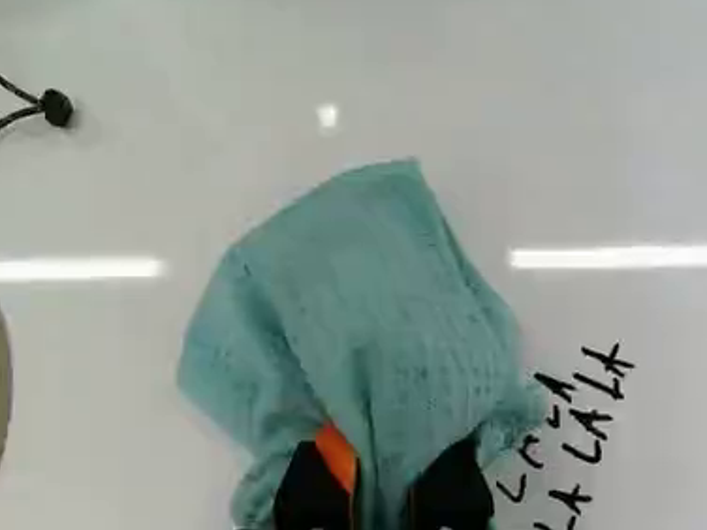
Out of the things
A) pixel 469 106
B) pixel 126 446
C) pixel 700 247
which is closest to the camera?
pixel 126 446

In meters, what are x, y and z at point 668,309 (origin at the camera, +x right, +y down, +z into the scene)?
(0.159, 0.022, 0.219)

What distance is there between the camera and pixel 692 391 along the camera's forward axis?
20.2 centimetres

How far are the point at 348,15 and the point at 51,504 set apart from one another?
0.313m

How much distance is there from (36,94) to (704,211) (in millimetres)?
384

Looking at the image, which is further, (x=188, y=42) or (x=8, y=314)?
(x=188, y=42)

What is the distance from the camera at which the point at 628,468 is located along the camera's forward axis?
189mm

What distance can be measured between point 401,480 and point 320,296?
6.8 cm

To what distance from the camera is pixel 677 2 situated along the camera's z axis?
0.979 ft

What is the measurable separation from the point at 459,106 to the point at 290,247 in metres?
0.156

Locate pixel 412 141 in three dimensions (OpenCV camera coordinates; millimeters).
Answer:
(33, -66, 268)

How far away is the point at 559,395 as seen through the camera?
0.205 meters

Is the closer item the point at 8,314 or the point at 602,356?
the point at 602,356

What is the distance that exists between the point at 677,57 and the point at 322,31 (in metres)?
0.211

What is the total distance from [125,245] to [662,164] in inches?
11.63

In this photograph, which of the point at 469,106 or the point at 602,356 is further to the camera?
the point at 469,106

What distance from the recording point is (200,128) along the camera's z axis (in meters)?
0.279

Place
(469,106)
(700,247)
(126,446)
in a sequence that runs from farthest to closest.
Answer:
(469,106) → (700,247) → (126,446)

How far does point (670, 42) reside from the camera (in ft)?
0.940

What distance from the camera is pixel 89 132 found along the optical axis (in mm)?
283

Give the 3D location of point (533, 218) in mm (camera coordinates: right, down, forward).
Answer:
(95, -23, 244)

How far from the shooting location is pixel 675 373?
206 mm

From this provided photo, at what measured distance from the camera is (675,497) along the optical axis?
18.2 centimetres
